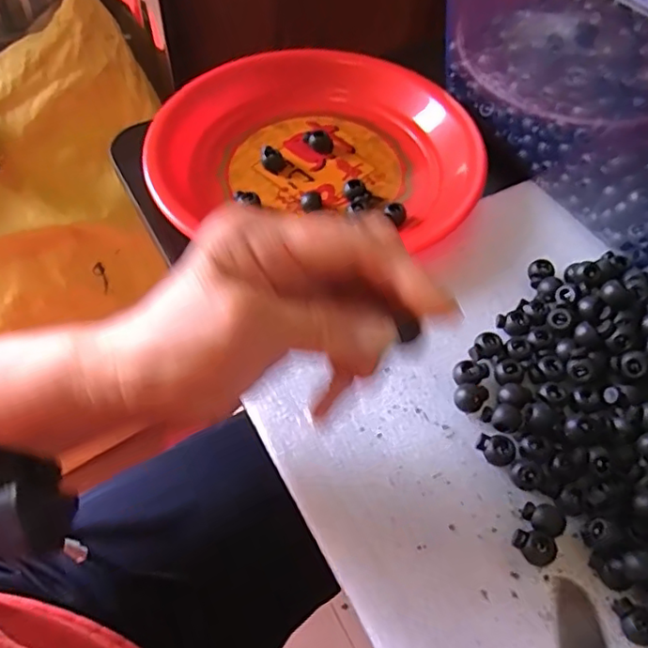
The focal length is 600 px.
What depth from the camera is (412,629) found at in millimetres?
265

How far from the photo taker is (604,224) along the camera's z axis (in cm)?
39.6

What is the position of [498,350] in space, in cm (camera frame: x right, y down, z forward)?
(9.8, 1.5, 34.1)

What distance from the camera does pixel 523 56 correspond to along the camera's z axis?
0.429m

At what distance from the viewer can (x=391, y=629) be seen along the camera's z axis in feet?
0.868

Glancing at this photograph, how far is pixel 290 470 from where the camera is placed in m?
0.303

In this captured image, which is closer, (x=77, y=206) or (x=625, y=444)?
(x=625, y=444)

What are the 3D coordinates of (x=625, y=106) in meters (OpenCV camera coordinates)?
(0.184, -0.133, 0.371)

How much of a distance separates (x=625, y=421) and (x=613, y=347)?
0.129 ft

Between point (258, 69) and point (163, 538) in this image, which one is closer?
point (163, 538)

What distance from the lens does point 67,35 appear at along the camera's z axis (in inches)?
28.13

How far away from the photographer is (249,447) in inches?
18.20

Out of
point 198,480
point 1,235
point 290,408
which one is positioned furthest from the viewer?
point 1,235

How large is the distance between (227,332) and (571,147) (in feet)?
0.920

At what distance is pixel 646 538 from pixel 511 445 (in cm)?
7.1

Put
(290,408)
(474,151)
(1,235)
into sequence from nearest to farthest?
(290,408) → (474,151) → (1,235)

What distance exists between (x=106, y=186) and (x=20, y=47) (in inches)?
7.34

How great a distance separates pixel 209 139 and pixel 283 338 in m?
0.273

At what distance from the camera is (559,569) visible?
0.283 metres

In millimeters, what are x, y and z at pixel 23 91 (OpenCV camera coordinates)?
(-376, -290, 748)

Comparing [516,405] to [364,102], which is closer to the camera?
[516,405]

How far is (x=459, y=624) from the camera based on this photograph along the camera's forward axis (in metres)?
0.269

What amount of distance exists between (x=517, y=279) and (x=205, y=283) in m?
0.222
